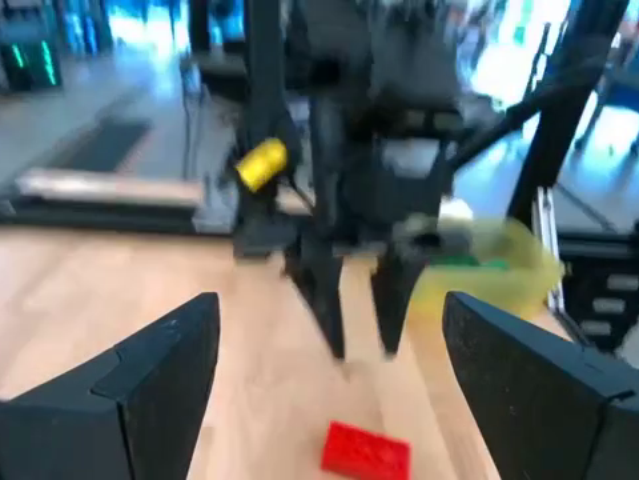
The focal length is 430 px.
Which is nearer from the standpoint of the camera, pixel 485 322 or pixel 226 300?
pixel 485 322

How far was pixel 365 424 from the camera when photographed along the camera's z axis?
0.36 metres

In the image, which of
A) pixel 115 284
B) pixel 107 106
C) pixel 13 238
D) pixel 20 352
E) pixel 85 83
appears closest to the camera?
pixel 20 352

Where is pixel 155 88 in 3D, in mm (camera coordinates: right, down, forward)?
(-1806, -1659, 4620)

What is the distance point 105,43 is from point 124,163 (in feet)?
11.12

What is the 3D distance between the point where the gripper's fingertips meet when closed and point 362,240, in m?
0.21

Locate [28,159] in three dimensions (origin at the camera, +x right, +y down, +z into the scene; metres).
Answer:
(-1.961, -0.544, 2.764)

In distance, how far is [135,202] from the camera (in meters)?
0.61

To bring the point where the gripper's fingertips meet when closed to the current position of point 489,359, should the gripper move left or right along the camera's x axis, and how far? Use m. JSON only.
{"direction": "right", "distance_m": 0.031}

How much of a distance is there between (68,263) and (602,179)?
3.72m

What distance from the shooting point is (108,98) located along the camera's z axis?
13.687 feet

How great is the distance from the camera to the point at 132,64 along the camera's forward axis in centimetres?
517.7

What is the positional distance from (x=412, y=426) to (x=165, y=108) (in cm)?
425.3

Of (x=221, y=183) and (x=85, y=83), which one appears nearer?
(x=221, y=183)

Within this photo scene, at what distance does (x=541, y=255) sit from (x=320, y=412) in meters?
0.33

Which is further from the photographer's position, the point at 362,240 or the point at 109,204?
the point at 109,204

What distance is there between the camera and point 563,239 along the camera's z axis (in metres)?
0.66

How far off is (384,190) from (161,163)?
293.7 cm

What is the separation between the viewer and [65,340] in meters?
0.39

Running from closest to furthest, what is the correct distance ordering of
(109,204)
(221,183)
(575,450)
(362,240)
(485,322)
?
(575,450) → (485,322) → (362,240) → (109,204) → (221,183)

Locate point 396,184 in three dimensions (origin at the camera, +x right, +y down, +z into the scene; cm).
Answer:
(4.6, -3.3, 26.7)

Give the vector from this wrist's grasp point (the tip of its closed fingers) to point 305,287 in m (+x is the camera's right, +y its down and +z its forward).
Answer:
(-0.013, 0.016, 0.217)

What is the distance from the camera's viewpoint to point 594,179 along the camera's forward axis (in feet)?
10.81

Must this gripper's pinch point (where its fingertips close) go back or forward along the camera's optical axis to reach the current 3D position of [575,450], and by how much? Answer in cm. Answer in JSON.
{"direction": "back", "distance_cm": 4.4}

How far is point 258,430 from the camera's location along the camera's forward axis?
13.45 inches

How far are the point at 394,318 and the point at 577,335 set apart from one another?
0.29 m

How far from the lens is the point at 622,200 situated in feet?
9.79
